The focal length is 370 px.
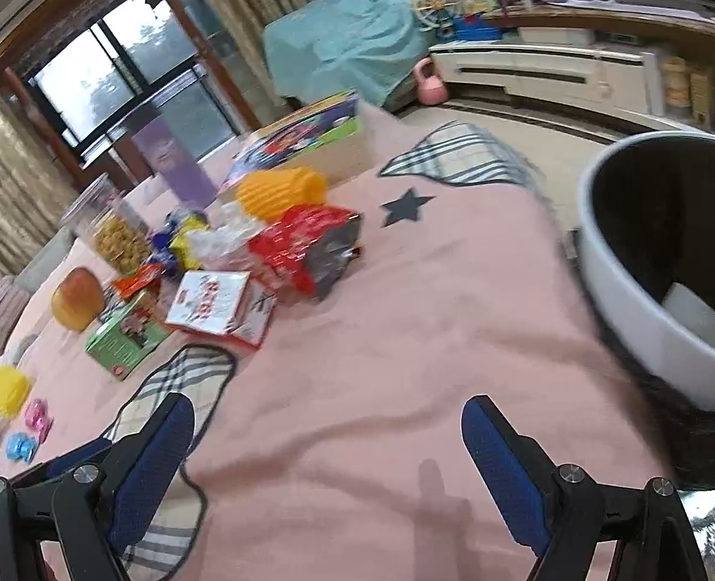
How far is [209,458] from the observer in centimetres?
18.5

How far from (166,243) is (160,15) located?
3161 mm

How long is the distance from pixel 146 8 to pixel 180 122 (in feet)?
4.51

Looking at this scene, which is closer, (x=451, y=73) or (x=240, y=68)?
(x=451, y=73)

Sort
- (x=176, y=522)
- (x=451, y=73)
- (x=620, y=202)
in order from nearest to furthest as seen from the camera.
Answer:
(x=176, y=522), (x=620, y=202), (x=451, y=73)

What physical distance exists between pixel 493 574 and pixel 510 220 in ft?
0.64

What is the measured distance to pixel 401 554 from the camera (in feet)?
0.38

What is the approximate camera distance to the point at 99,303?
43.3cm

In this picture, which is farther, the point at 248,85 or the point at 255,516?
the point at 248,85

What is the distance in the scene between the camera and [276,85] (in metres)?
2.16

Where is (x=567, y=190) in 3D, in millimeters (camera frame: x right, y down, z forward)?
(627, -295, 936)

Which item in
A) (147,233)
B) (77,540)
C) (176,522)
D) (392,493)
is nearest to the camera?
(77,540)

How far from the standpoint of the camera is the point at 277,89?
2.18 m

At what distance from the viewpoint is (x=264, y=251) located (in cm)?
26.2

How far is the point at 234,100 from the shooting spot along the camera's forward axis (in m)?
2.35

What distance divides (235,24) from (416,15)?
126.2cm

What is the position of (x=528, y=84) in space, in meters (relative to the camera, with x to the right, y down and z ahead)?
(0.705, -0.823, 1.197)

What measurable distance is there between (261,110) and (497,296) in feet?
9.01

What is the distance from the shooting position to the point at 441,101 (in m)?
1.72

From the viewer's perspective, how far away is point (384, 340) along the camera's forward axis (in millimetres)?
201

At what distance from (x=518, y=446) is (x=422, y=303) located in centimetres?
12.9

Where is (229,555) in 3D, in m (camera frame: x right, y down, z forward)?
(-0.060, 0.130, 0.138)
